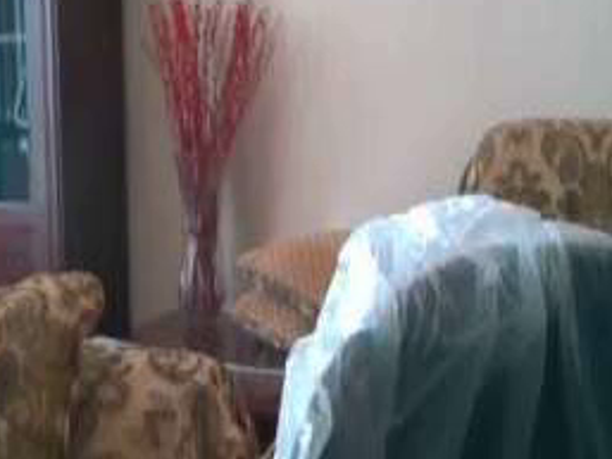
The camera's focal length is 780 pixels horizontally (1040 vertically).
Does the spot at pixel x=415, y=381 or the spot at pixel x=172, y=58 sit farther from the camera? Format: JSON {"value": "spot at pixel x=172, y=58"}
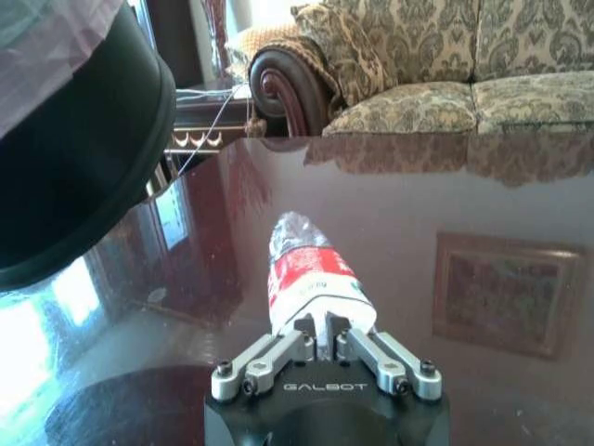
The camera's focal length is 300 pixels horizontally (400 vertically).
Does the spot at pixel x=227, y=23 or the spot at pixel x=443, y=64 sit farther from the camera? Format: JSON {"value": "spot at pixel x=227, y=23"}
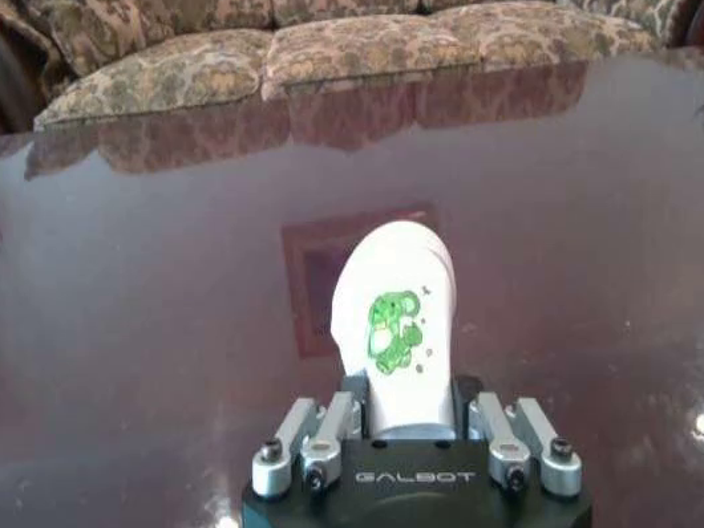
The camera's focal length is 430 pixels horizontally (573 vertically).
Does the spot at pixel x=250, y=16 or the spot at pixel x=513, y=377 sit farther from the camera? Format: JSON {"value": "spot at pixel x=250, y=16"}
